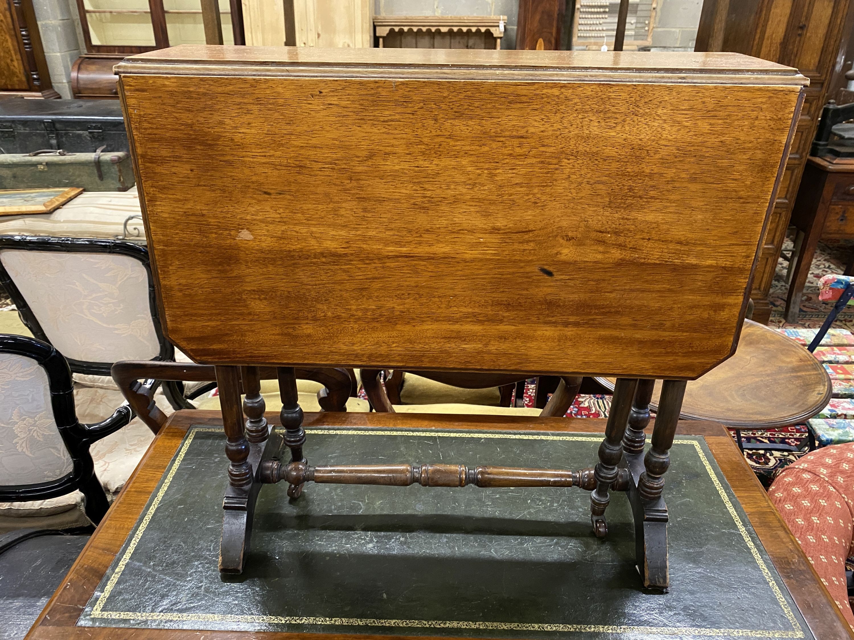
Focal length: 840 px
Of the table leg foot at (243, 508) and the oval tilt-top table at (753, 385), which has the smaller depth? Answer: The table leg foot.
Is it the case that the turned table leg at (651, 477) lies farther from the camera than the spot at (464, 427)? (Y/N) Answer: N.
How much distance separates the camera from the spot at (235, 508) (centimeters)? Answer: 114.3 centimeters.
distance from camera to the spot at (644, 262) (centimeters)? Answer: 98.9 centimeters.
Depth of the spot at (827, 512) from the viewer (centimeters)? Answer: 126.7 centimeters.
